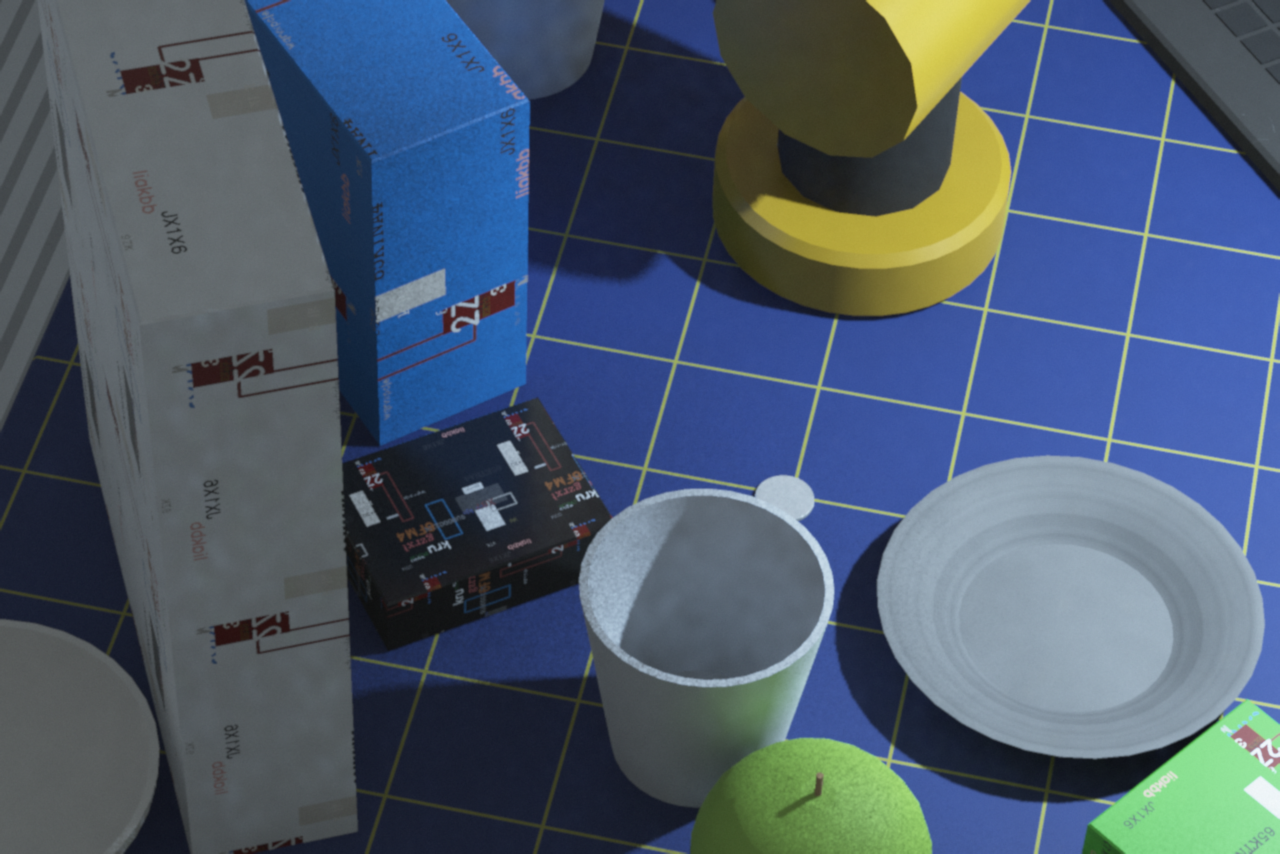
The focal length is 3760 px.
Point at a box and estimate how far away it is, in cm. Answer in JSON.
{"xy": [466, 522], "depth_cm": 138.1}
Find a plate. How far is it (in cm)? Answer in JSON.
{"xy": [1070, 606], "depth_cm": 139.4}
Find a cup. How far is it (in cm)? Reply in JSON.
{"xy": [702, 621], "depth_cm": 135.3}
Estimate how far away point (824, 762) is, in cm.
125.6
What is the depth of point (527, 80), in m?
1.560
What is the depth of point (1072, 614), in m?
1.392
